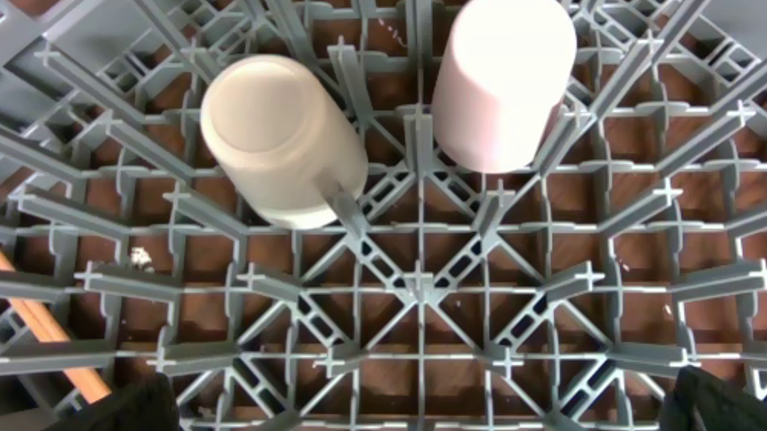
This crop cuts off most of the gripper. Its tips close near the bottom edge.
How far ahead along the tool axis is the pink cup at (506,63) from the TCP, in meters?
0.17 m in the pointing direction.

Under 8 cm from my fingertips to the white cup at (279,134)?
Nope

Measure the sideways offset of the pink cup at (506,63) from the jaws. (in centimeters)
Close to 4 cm right.

